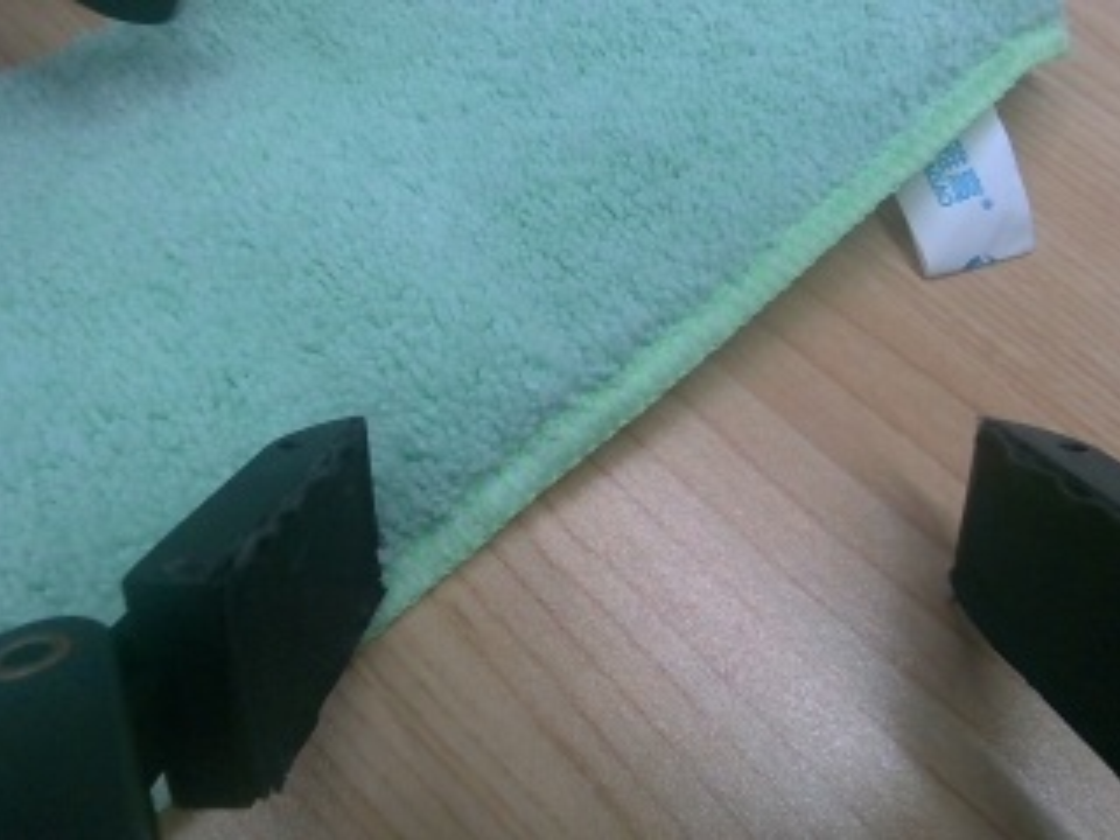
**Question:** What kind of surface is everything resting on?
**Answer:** A light wood-grain surface

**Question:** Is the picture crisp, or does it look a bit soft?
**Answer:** A bit soft and grainy

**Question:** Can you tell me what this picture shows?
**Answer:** A fuzzy green cloth with a white tag lies on a light wooden surface, with the dark jaws of a gripper reaching in from either side.

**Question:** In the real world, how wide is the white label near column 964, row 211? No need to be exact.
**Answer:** 20 mm

